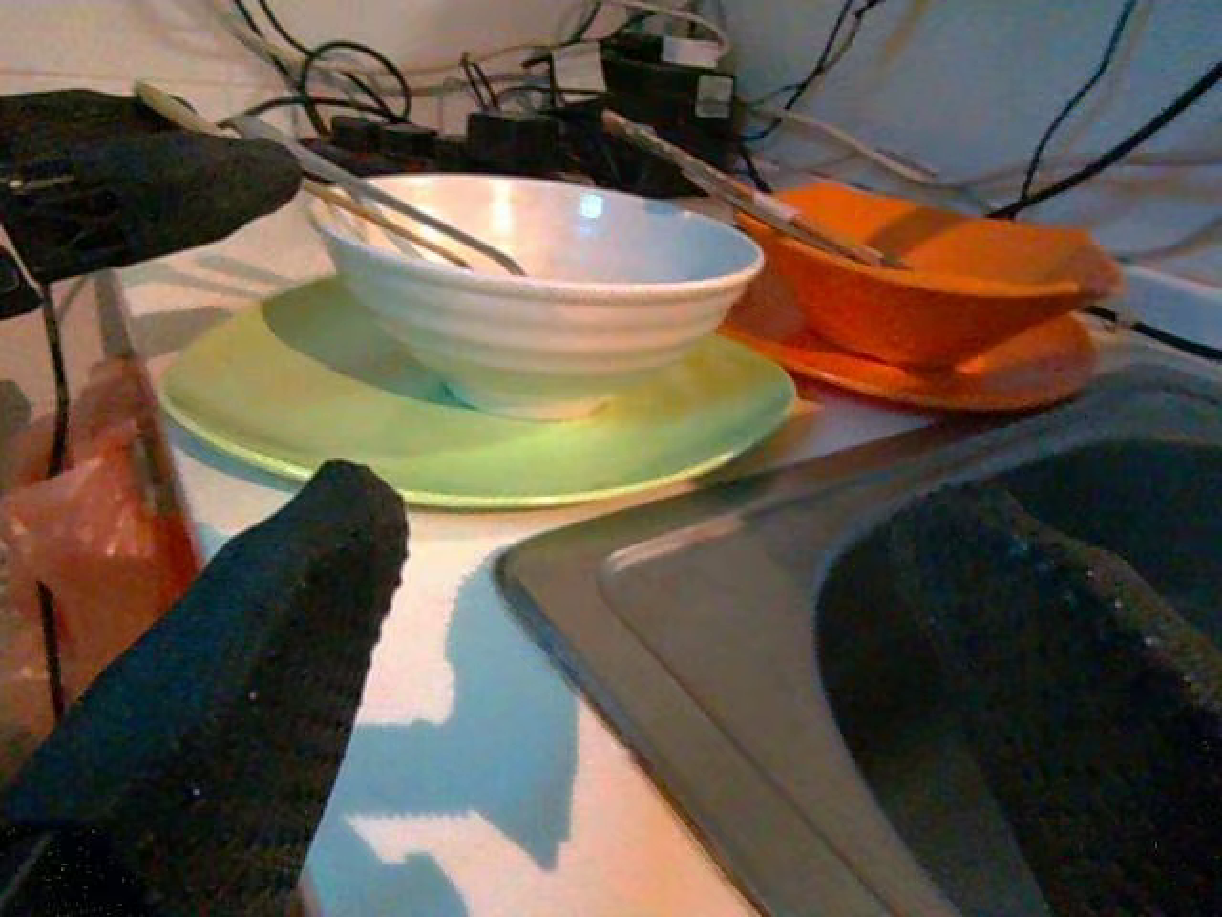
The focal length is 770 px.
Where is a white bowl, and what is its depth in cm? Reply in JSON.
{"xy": [638, 306], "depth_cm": 22.4}
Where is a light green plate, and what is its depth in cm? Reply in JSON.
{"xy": [294, 386], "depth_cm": 27.7}
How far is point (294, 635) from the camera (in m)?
0.069
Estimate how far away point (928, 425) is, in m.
0.328
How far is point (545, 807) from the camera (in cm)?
15.3
